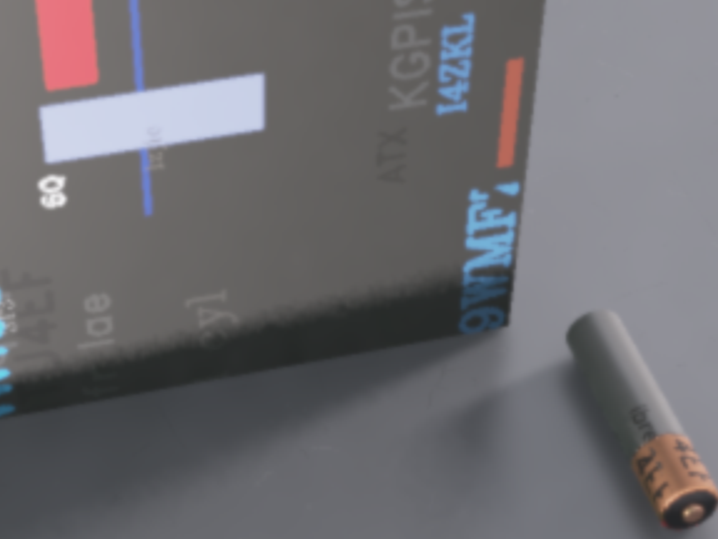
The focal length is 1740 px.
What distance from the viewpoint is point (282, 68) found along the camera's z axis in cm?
27.3

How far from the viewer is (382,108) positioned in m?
0.284

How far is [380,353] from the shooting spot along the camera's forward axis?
1.054 feet

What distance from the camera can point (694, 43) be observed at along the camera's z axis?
1.313 feet

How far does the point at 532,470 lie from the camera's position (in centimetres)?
30.1

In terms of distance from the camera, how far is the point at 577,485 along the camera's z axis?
299 mm

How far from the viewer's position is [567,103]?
1.252 ft

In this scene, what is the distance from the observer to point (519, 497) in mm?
296
